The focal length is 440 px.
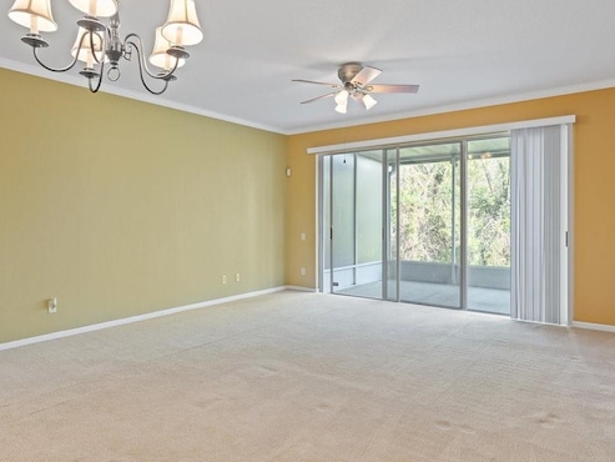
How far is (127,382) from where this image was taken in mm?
3344

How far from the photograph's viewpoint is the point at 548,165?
515 centimetres

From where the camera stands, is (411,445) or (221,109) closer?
(411,445)

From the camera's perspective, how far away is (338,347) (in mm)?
4253

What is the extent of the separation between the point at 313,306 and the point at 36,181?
3666mm

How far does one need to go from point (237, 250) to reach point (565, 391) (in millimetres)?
4562

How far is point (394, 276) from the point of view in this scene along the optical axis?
6.49 meters

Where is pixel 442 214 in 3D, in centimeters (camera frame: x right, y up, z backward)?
(186, 24, -612)

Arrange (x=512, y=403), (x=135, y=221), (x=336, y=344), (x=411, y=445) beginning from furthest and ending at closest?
(x=135, y=221)
(x=336, y=344)
(x=512, y=403)
(x=411, y=445)

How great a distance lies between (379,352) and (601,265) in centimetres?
278

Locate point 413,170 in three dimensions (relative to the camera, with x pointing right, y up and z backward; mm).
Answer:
(1516, 871, -6322)

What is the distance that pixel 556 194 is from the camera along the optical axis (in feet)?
16.8

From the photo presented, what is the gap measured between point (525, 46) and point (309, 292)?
4.62 metres

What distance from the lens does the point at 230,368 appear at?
3.66 metres

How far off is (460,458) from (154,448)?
5.41 ft

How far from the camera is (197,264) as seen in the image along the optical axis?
19.8ft

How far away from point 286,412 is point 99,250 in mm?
3152

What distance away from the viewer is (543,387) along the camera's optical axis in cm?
331

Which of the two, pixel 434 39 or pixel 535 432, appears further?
pixel 434 39

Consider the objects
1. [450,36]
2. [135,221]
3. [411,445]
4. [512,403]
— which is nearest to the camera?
[411,445]

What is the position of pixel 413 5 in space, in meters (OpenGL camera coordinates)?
(0.73, 1.56, -3.02)

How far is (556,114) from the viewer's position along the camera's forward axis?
16.8ft

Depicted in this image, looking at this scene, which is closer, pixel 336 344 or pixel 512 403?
pixel 512 403
